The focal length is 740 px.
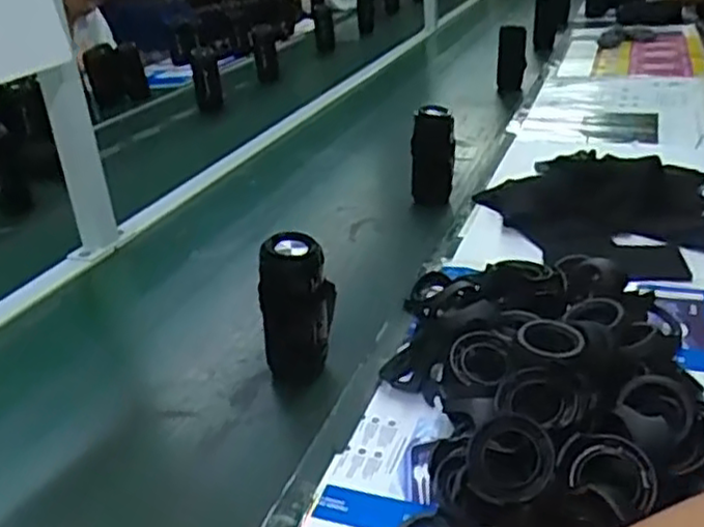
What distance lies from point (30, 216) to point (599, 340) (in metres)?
1.137

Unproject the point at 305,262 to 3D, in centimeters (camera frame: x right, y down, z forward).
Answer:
(-4.6, -0.1, 73.0)

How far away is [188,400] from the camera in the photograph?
2.497ft

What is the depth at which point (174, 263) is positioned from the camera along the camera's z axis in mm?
1115

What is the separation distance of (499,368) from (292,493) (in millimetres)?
214

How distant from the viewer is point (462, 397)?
61.1 cm

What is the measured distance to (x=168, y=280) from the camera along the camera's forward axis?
43.49 inches

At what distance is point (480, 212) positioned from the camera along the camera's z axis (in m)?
1.091

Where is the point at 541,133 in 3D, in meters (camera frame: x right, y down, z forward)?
(0.385, -0.265, 1.486)

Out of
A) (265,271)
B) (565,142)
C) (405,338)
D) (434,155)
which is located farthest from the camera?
(565,142)

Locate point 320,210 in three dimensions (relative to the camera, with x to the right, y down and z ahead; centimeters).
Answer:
(-4.7, -8.0, 111.8)

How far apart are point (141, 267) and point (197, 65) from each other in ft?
3.341

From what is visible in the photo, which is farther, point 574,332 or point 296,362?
point 296,362

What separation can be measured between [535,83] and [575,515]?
61.98 inches

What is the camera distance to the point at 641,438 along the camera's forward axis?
53.8 cm

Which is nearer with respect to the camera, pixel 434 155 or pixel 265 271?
pixel 265 271

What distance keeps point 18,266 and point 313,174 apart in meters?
0.562

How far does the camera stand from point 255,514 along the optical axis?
90.1 cm

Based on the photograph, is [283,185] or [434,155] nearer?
[434,155]

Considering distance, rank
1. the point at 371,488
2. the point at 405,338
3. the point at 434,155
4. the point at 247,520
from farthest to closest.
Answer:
the point at 434,155 → the point at 247,520 → the point at 405,338 → the point at 371,488

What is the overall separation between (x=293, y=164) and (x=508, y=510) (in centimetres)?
103.1

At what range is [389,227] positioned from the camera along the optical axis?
3.912ft

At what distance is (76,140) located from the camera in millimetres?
1097
